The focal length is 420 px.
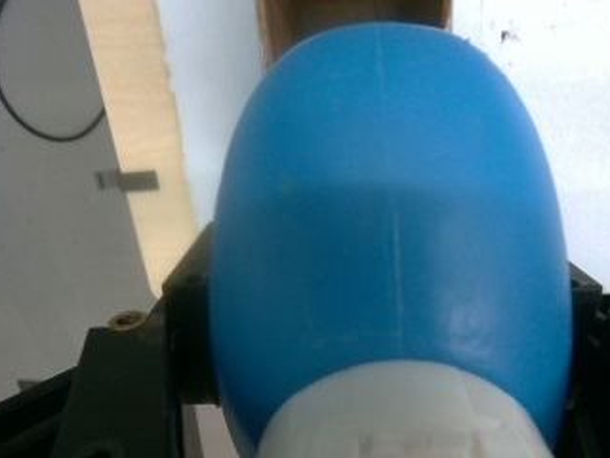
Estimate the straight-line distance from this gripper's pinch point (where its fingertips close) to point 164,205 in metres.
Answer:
0.39

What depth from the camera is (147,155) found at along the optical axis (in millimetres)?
447

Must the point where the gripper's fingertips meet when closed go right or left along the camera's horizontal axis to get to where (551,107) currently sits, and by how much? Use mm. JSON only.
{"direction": "right", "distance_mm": 210}

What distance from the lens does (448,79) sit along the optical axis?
7.2 cm

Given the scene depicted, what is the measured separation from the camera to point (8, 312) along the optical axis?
54.08 inches

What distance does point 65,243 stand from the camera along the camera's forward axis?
126.2 cm

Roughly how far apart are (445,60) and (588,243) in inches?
16.52

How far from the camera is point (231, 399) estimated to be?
7.1cm

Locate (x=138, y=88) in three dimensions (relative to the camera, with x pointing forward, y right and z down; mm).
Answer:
(424, -168, -142)

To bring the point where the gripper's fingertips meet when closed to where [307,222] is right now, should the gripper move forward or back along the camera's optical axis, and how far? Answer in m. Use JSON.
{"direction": "back", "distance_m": 0.047}

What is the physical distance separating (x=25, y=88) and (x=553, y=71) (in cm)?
124.3

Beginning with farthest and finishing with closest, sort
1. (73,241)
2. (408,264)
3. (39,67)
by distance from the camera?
1. (73,241)
2. (39,67)
3. (408,264)

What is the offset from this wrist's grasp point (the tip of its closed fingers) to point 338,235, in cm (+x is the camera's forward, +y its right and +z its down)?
(-4.9, -0.9, -0.7)

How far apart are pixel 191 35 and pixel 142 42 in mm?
58

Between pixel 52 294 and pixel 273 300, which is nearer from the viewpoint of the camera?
pixel 273 300

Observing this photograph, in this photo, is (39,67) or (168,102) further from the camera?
(39,67)

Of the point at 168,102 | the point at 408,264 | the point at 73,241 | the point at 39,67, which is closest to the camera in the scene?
the point at 408,264

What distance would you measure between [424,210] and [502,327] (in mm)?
22

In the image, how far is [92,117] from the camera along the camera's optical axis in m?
1.12

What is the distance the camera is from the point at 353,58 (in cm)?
7.5

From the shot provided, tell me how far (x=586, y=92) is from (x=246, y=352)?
414mm

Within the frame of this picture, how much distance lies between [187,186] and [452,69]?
0.39 m

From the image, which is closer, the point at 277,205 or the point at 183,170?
the point at 277,205

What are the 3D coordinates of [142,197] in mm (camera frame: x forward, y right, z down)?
(464, -180, -35)

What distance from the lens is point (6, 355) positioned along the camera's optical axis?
1.44 m

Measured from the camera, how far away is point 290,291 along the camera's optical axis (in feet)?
0.21

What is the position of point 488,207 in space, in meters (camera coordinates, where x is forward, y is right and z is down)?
(0.065, 0.029, -0.004)
